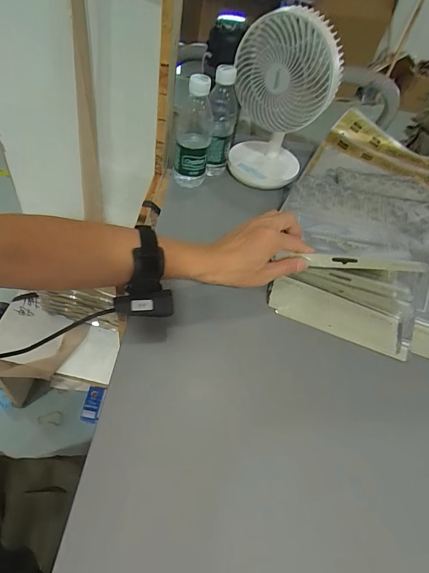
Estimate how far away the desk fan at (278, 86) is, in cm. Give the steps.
Edges: (293, 5), (279, 188)
Physical size ≈ 29.7 cm
Size in the image = √((293 - 279)² + (188 - 5)²) = 184 px
Focal length ≈ 350 px
Distance from the camera = focal length × physical size / size in the image = 350 × 29.7 / 184 = 56.5 cm
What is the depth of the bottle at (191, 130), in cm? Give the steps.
Edges: (203, 73), (185, 186)
Physical size ≈ 19.2 cm
Size in the image = √((203 - 185)² + (186 - 73)²) = 114 px
Distance from the camera = focal length × physical size / size in the image = 350 × 19.2 / 114 = 58.9 cm
